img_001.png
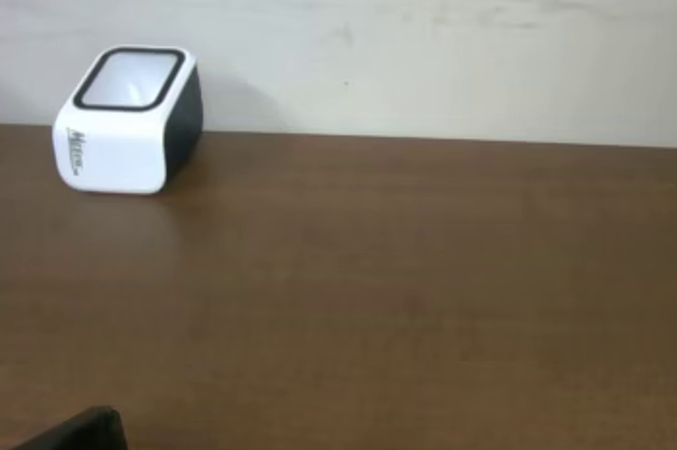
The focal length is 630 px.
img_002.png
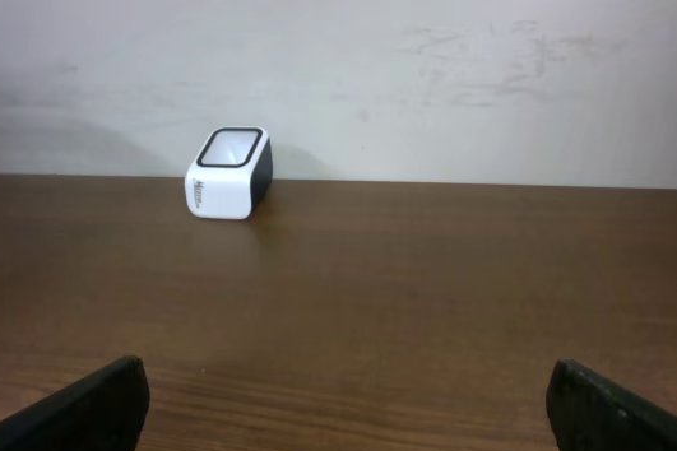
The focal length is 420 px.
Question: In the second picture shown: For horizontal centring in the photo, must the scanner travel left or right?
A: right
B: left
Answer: A

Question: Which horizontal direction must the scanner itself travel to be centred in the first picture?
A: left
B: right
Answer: B

